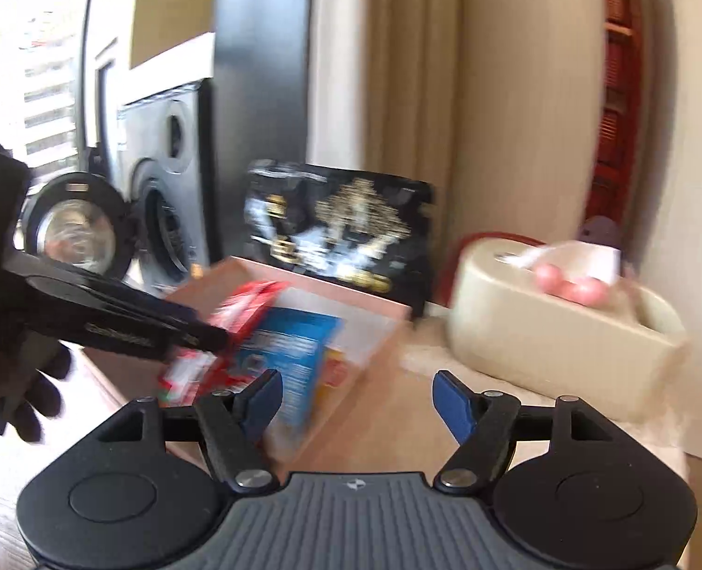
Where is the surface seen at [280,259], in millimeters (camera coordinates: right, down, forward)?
(-82, -29, 399)

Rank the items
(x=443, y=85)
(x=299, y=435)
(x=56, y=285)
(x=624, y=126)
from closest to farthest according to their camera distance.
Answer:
1. (x=56, y=285)
2. (x=299, y=435)
3. (x=443, y=85)
4. (x=624, y=126)

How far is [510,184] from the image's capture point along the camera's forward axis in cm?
64.0

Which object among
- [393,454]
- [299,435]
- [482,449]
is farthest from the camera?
[393,454]

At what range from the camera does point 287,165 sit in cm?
36.3

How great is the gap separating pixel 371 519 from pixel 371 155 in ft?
1.376

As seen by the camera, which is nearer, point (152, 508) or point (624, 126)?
point (152, 508)

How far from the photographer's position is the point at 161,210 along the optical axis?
0.999 m

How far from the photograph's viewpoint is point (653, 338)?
0.193 m

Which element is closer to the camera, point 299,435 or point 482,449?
point 482,449

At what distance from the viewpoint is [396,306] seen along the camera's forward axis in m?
0.273

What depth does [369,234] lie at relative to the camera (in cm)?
34.1

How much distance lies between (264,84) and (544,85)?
525 mm

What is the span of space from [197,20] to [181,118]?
0.694 m

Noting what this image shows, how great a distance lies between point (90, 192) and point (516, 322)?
126.2cm

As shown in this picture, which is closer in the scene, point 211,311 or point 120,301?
point 120,301

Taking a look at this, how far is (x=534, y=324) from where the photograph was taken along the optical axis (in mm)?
251

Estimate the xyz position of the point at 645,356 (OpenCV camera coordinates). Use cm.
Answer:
(23.5, 5.5, 19.9)

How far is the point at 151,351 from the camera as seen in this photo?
0.507 feet

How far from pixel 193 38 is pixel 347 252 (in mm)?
727

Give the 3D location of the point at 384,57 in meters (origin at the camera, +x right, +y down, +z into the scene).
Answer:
(0.042, -0.292, 0.377)

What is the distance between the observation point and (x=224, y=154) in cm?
67.2

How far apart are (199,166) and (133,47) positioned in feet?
2.435
